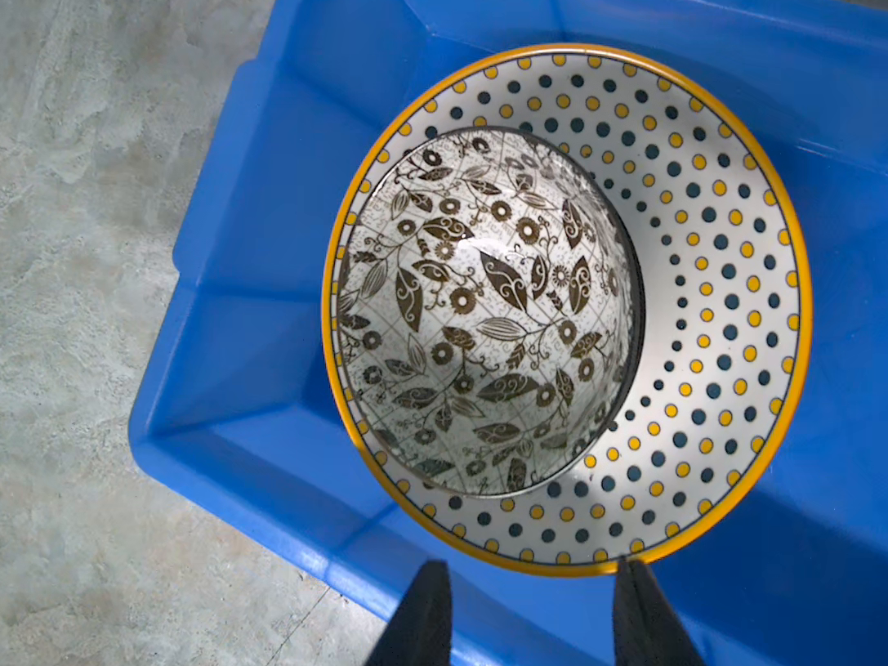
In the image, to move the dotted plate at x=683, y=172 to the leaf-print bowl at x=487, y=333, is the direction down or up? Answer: Down
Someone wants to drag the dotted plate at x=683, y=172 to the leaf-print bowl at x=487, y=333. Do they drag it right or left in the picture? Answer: Left
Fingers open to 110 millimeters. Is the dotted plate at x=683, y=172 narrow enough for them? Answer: No
